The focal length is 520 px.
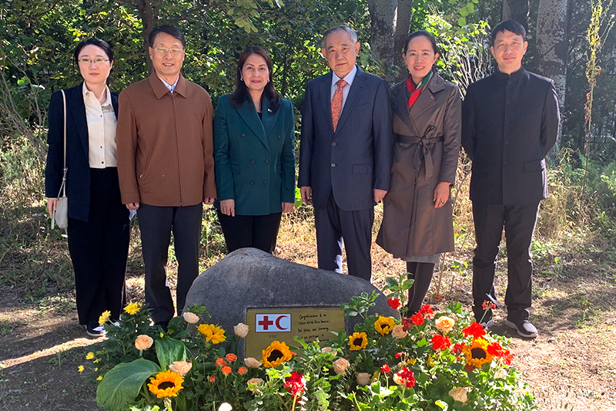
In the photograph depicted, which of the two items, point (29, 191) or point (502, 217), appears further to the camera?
point (29, 191)

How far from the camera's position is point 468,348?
230cm

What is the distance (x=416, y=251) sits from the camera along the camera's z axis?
3654mm

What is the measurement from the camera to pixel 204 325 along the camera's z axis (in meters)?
2.46

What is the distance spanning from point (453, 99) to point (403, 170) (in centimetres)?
60

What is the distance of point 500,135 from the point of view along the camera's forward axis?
368 cm

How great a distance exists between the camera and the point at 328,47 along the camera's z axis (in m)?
3.52

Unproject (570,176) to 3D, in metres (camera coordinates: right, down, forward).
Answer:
(3.88, -0.42, 7.68)

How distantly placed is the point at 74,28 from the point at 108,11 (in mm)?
605

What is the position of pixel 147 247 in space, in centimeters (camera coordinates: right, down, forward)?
(-111, 29, 359)

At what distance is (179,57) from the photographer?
3.47 meters

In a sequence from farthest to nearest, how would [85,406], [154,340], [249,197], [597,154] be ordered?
[597,154] > [249,197] > [85,406] > [154,340]

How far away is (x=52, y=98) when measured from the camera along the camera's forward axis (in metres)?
3.59

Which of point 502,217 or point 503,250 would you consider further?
point 503,250

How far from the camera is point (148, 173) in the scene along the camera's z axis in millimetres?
3480

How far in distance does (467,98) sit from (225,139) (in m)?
1.81

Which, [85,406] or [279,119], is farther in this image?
[279,119]

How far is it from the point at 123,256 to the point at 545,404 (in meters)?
2.97

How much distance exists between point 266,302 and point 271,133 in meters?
1.25

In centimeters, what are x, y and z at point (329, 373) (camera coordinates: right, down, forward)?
(10, 82, 253)

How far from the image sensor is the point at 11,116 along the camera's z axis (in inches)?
227

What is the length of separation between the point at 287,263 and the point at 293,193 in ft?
2.42

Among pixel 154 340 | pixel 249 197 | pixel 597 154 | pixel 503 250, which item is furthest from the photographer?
pixel 597 154
